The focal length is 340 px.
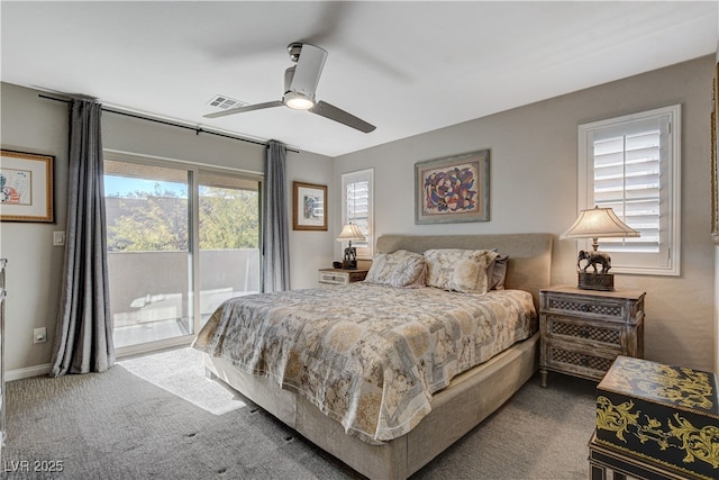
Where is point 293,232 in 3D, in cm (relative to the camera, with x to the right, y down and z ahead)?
(-97, -12, 505)

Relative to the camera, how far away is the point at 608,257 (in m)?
2.71

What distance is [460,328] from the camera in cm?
216

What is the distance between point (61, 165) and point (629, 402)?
14.8ft

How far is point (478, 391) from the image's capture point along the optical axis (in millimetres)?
2119

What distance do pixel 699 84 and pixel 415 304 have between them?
2746 millimetres

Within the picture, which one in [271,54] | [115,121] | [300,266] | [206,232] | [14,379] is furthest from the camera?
[300,266]

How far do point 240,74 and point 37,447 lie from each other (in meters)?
2.88

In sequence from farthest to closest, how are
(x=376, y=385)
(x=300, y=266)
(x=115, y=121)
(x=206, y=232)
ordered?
(x=300, y=266) → (x=206, y=232) → (x=115, y=121) → (x=376, y=385)

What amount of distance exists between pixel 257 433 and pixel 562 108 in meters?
3.75

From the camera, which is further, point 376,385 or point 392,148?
point 392,148

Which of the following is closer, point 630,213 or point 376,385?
point 376,385

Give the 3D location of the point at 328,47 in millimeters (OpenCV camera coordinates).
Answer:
(-222, -1377, 2443)

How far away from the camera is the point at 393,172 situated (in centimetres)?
473

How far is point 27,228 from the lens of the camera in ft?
10.2

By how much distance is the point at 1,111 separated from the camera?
2975 millimetres

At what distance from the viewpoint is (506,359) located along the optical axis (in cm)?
251

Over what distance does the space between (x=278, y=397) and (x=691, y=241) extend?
325 cm

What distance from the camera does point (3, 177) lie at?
299 centimetres

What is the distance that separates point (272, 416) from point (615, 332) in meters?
2.54

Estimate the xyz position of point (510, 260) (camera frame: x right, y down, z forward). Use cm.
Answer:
(153, 20, 345)

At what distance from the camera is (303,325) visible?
2.07m

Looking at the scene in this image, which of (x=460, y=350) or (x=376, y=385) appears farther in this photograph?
(x=460, y=350)
